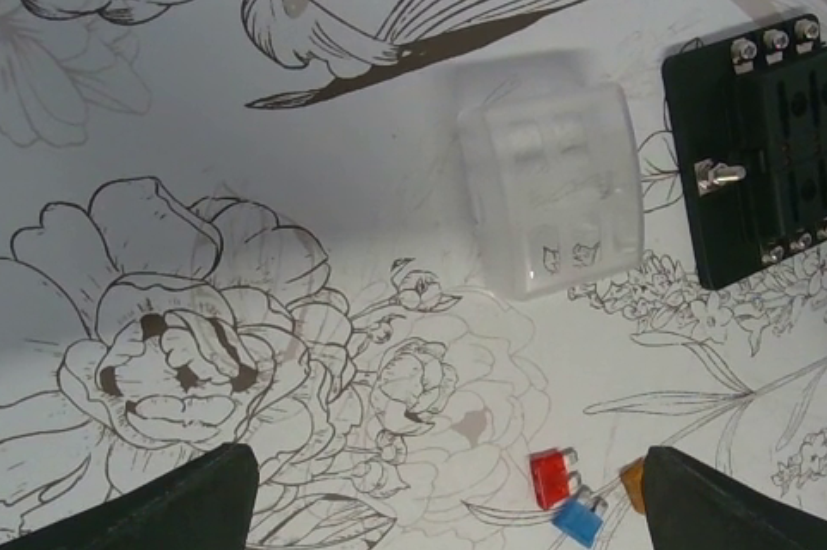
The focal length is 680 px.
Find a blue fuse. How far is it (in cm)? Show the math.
Location: (580, 513)
Edges: (569, 536), (594, 499)
Apparent size = √((594 − 569)² + (536 − 499)²) = 45 px
Physical size ≈ 1.7 cm
Distance from the camera = focal length × physical size ÷ apparent size = 680 × 1.7 ÷ 45 = 25.7 cm
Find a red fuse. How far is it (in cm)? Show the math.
Location: (557, 478)
Edges: (551, 451), (561, 500)
Apparent size = √((561 − 551)² + (500 − 451)²) = 50 px
Physical size ≈ 1.9 cm
Distance from the camera = focal length × physical size ÷ apparent size = 680 × 1.9 ÷ 50 = 25.8 cm
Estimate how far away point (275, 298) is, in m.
0.196
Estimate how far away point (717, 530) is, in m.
0.108
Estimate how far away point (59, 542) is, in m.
0.090
